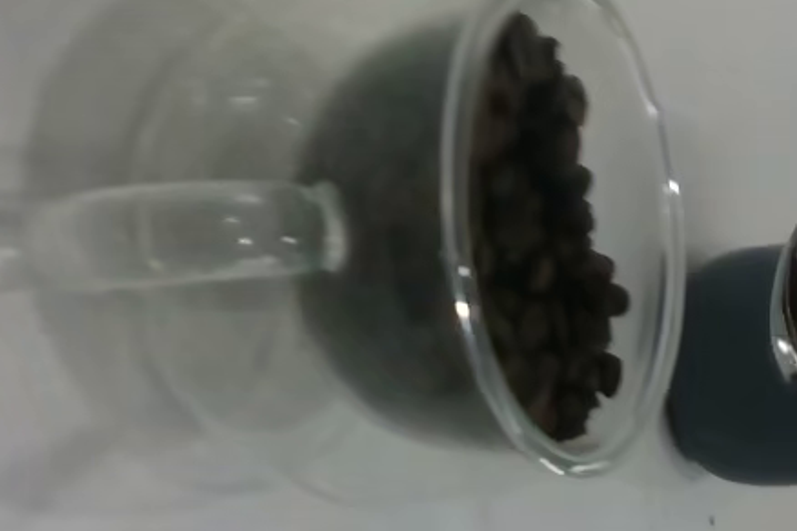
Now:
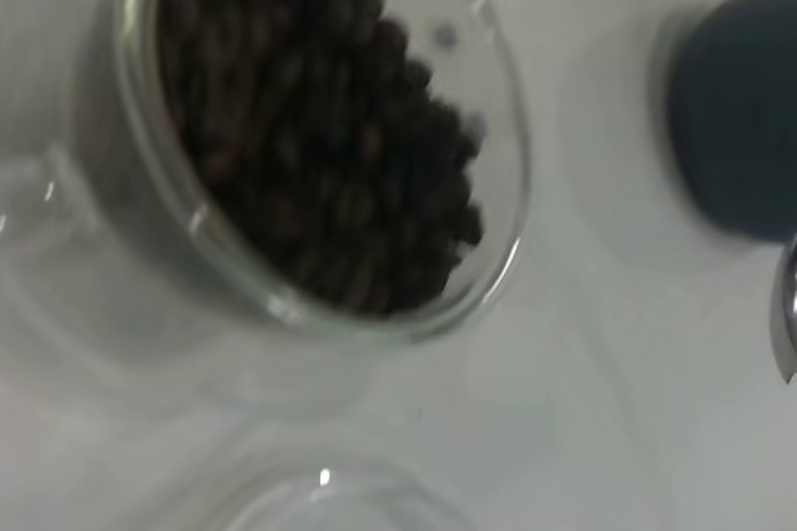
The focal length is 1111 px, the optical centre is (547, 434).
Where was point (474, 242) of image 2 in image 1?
[610, 392]
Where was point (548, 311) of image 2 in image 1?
[547, 488]
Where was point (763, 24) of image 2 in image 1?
[774, 282]
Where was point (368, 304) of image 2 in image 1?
[543, 421]
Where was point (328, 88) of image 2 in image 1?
[522, 215]
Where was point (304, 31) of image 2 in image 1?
[518, 159]
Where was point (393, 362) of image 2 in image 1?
[419, 499]
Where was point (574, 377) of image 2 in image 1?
out of view
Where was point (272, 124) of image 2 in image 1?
[484, 231]
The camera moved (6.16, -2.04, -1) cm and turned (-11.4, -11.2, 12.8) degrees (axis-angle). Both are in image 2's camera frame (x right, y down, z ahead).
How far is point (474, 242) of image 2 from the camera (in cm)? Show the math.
In image 1: (610, 392)
Lens distortion: small
Without the rotation = (610, 392) rotated by (11.4, 11.2, -12.8) degrees = (800, 123)
Parallax in x = 800 - 474 = 326 px
Pixels from centre = 800 - 547 = 253 px
Depth = (focal length * move right - pixels from centre * move ahead) / parallax = (1111 * 6.16 - 253 * (-1)) / 326 = (6843.76 - (-253)) / 326 = 7096.76 / 326 = 21.8 cm
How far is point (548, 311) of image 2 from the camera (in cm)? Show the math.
In image 1: (547, 488)
Lens distortion: small
Without the rotation = (547, 488) rotated by (11.4, 11.2, -12.8) degrees = (754, 239)
Parallax in x = 754 - 548 = 206 px
Pixels from centre = 754 - 547 = 207 px
Depth = (focal length * move right - pixels from centre * move ahead) / parallax = (1111 * 6.16 - 207 * (-1)) / 206 = (6843.76 - (-207)) / 206 = 7050.76 / 206 = 34.2 cm
